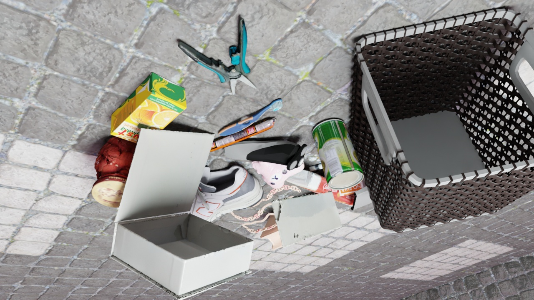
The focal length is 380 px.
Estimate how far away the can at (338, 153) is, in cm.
71.4
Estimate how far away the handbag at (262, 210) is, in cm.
94.2
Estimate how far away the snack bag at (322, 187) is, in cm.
88.6
